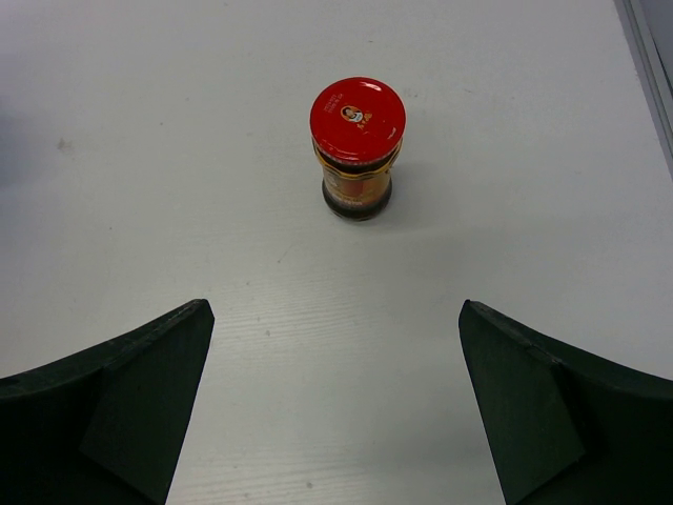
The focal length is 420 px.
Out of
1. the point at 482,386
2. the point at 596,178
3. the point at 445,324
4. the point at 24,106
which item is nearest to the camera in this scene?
the point at 482,386

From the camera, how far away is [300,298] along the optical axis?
382 mm

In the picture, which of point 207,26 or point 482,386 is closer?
point 482,386

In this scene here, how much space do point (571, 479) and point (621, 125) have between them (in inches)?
17.73

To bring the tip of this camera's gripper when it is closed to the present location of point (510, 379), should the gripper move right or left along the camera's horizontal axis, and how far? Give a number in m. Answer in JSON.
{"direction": "right", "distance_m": 0.045}

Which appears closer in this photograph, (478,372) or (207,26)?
(478,372)

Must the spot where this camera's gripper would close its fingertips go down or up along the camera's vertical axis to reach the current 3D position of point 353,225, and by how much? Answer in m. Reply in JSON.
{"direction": "up", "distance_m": 0.045}

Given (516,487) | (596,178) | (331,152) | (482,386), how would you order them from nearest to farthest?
1. (516,487)
2. (482,386)
3. (331,152)
4. (596,178)

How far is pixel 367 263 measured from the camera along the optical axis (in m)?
0.39

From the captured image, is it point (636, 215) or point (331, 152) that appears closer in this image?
point (331, 152)

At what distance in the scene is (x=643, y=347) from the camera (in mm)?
357

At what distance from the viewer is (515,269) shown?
0.38 m

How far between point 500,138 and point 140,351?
408 millimetres

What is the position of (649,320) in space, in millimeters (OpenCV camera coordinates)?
(280, 62, 362)

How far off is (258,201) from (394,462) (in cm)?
26.6

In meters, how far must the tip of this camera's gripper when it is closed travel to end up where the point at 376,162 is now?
0.16

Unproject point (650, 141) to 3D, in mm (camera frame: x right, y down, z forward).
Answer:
(317, -109, 408)

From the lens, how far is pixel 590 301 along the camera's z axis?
369 millimetres

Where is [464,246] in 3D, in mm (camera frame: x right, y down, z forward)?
(123, -4, 388)

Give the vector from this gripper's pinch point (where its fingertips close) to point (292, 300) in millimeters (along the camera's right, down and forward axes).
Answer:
(-37, 25, 233)

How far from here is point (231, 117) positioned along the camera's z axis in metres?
0.44

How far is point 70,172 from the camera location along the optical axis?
1.408ft

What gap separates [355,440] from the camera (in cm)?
34.9

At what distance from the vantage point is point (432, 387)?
35.7cm

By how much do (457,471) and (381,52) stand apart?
1.368 ft

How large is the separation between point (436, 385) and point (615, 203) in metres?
0.24

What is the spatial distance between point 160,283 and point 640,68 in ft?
1.81
